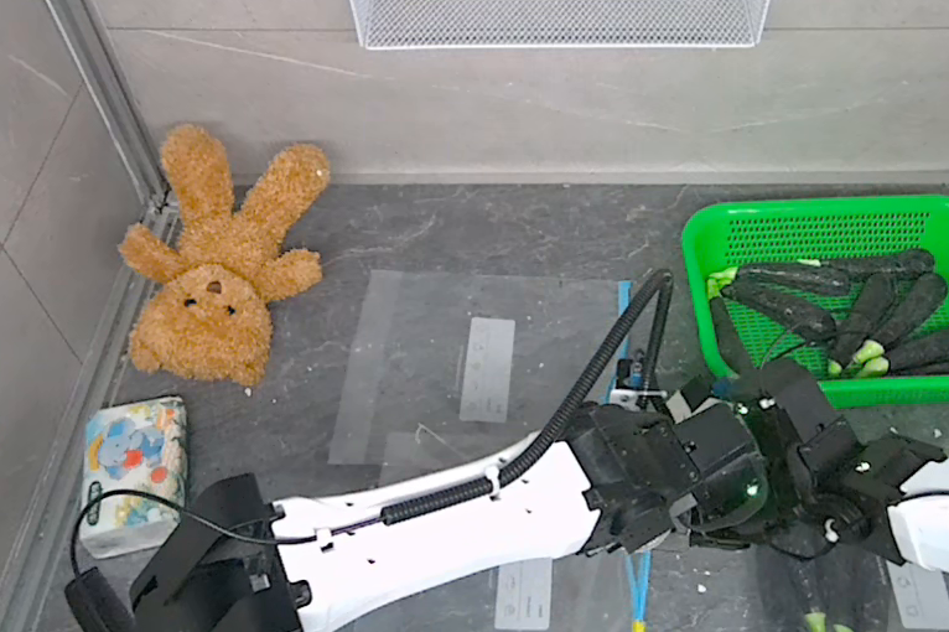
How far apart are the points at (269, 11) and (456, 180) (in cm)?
32.3
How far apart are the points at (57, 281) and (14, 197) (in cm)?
10.0
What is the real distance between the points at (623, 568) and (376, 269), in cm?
51.7
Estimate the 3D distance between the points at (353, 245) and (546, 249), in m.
0.25
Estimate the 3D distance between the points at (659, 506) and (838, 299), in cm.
62.5
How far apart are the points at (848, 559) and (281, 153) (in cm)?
78.2
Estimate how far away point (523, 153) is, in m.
1.24
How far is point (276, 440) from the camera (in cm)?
98.4
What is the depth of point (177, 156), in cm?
107.9
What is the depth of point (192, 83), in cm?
114.5
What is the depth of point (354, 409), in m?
1.01
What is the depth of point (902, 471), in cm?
62.3
